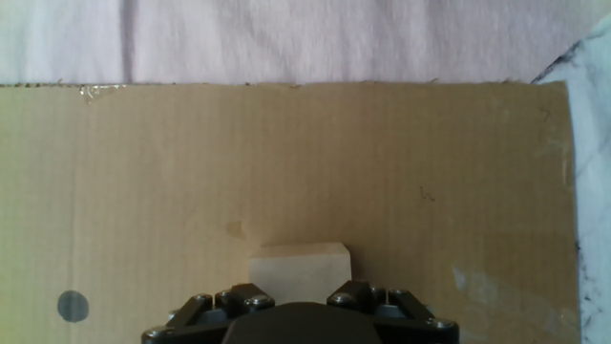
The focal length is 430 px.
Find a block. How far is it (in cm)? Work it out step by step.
Position in the image: (298, 271)
Edge pixels: (249, 274), (350, 272)
Apparent span = sqrt((350 - 249)^2 + (274 - 272)^2) = 101 px
Physical span ≈ 5.7 cm
Distance = focal length * physical span / apparent span = 430 * 5.7 / 101 = 24.3 cm
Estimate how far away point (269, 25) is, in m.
0.321
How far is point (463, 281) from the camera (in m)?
0.304
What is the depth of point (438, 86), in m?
0.316
